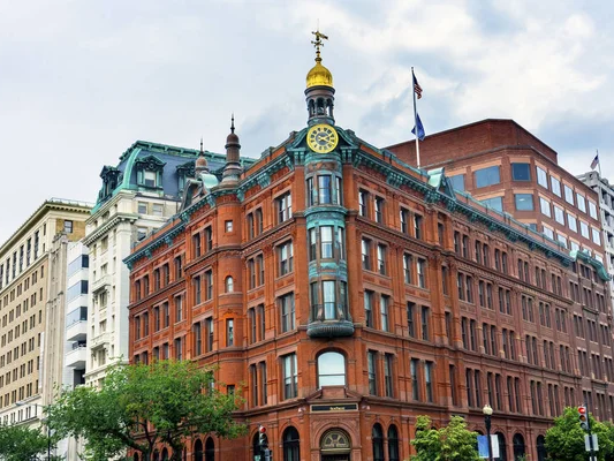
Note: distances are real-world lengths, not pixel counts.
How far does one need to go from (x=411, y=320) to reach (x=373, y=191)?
361 inches

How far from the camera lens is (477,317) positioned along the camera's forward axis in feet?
224

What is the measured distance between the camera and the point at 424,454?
48.8 metres

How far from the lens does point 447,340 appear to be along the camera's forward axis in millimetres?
62987

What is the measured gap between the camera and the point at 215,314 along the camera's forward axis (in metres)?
62.8

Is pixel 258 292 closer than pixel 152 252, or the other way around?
pixel 258 292

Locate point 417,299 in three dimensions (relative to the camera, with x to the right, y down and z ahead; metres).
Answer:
(7.59, 4.70, 61.31)

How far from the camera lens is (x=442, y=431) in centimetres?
4940

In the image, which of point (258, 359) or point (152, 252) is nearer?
point (258, 359)

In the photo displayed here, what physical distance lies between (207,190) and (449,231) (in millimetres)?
18221

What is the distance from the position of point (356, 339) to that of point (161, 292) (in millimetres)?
25803

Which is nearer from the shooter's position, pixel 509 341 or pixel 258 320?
pixel 258 320

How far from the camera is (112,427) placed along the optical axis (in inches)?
2172

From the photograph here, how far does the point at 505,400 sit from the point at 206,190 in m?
28.1

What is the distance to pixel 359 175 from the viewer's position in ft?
190

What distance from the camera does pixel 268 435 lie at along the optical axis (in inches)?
2221

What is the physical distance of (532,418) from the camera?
72.1 m

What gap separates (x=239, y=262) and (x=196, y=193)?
1027 centimetres

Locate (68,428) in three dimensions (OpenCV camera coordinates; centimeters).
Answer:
(-1513, 1254, 5682)

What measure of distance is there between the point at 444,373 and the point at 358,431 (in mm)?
11650

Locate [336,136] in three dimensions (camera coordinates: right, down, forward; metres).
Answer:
(1.87, -5.87, 55.87)
